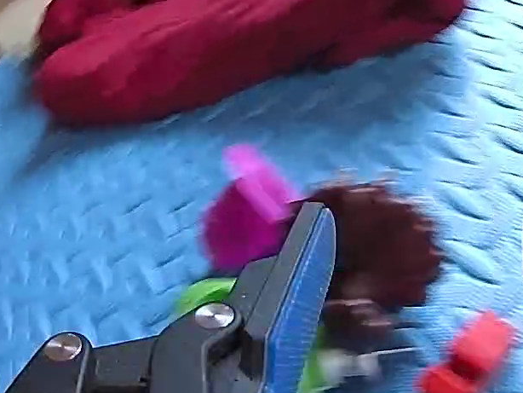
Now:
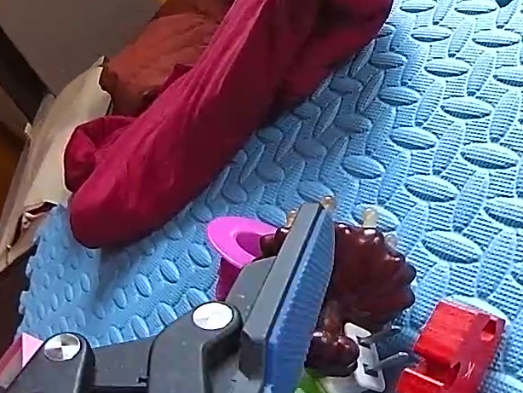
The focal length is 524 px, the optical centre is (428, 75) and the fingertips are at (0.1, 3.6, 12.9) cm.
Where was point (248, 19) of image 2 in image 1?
out of view
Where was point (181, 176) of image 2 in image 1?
[184, 84]
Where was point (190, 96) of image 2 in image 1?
[226, 10]
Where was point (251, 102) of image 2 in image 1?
[296, 44]
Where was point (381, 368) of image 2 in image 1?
[379, 358]
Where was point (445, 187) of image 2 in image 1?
[474, 204]
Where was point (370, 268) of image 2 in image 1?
[389, 237]
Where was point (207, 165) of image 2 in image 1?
[215, 86]
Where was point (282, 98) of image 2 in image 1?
[325, 55]
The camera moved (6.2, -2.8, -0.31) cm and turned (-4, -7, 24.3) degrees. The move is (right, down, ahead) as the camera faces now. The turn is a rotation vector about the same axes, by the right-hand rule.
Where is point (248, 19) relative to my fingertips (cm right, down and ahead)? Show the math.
Match in image 1: out of view, so can't triangulate
Estimated depth ≈ 32.8 cm
Right of the camera ≈ -11.8 cm
Down from the camera ≈ -3.7 cm
From the fingertips = (right, down, depth) - fingertips = (-11.8, -3.7, 32.8) - (0.1, 3.6, 12.9) = (-11.9, -7.3, 19.9) cm
Between the fingers? no
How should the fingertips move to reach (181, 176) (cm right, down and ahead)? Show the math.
Match in image 1: (184, 84)
Lens distortion: too large to triangulate
Estimated depth ≈ 31.9 cm
Right of the camera ≈ -16.6 cm
Down from the camera ≈ 6.7 cm
From the fingertips = (right, down, depth) - fingertips = (-16.6, 6.7, 31.9) - (0.1, 3.6, 12.9) = (-16.7, 3.1, 19.0) cm
Between the fingers? no
